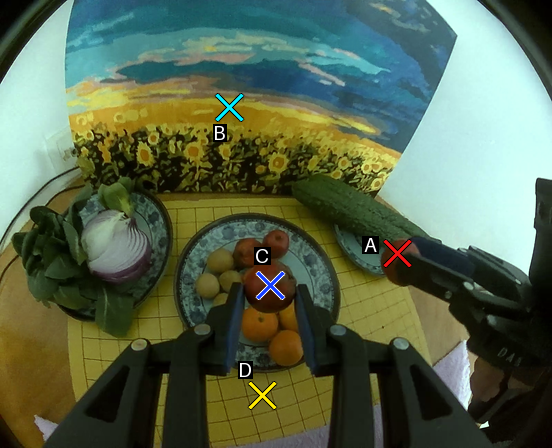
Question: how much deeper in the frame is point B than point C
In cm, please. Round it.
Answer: approximately 9 centimetres

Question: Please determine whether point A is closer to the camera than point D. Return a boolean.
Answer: true

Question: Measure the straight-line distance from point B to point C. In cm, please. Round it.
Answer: approximately 19 centimetres

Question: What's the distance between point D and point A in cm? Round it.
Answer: approximately 17 centimetres

